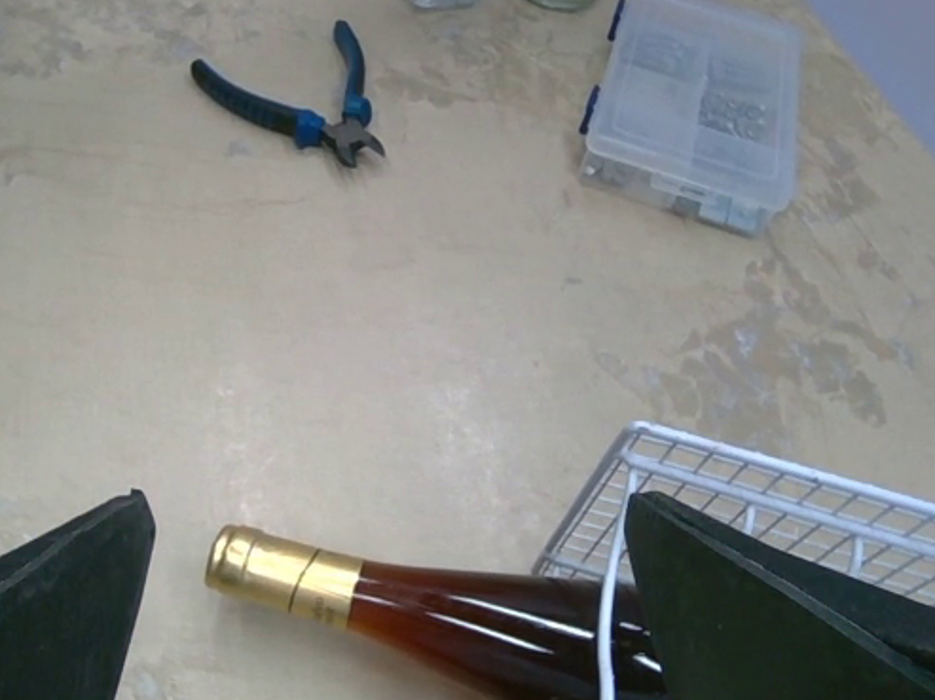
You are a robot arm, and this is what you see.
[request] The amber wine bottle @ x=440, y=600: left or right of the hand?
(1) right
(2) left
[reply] 1
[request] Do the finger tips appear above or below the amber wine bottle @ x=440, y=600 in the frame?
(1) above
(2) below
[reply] 1
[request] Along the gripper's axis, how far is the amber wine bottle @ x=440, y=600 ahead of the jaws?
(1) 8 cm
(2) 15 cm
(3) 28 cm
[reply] 1
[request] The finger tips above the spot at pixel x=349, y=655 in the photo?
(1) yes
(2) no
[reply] 1
